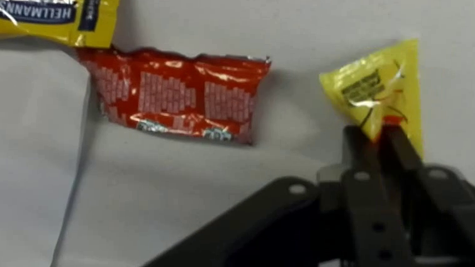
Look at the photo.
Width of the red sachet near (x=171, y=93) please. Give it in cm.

~2.9 cm

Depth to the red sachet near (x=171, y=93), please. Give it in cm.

~16.1 cm

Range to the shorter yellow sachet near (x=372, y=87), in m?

~0.155 m

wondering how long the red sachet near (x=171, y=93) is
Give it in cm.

~5.8 cm

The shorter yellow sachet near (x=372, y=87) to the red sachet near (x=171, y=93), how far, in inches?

~2.7 in

